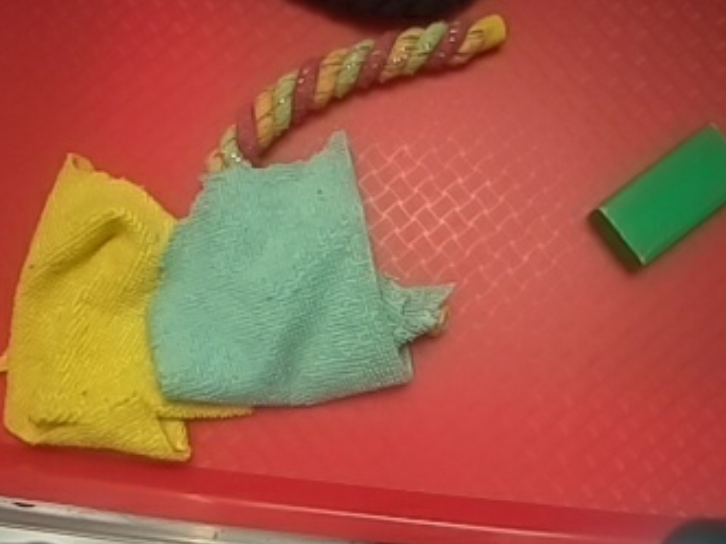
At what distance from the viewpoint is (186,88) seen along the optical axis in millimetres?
305

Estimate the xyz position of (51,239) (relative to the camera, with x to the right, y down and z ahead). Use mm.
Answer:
(-122, -13, 281)

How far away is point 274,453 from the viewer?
10.98 inches

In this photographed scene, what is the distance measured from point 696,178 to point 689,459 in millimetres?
112

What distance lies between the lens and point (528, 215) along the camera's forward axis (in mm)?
296

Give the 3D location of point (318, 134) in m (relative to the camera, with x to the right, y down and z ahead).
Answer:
(-0.018, -0.057, 0.300)

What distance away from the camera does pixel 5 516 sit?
282mm

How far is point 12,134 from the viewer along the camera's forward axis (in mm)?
303

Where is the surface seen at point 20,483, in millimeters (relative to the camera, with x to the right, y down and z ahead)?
(-133, 82, 270)

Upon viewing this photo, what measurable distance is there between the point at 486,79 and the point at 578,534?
18.5 cm

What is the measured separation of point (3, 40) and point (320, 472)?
0.229 metres

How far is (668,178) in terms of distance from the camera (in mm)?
287

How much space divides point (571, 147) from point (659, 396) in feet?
0.351

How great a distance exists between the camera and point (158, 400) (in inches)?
10.75

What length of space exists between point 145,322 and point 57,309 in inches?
1.41

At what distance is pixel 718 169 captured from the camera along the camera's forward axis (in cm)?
28.8

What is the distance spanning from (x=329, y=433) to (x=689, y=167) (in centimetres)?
17.8

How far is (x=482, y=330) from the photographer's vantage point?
28.7cm
